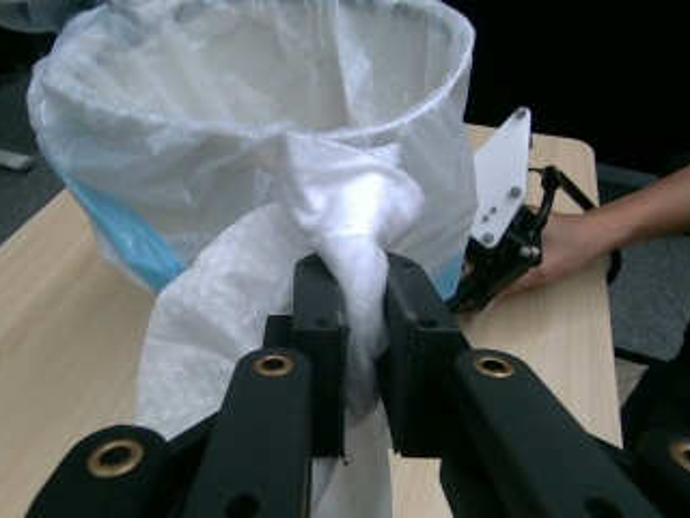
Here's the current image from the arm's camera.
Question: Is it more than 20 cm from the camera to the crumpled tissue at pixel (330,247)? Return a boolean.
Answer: False

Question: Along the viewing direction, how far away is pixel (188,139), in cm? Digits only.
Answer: 18.2

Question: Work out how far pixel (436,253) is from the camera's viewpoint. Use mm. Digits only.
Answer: 237

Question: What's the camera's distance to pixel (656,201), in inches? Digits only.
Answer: 15.9

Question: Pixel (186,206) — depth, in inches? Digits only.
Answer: 7.9

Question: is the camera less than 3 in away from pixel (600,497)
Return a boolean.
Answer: True

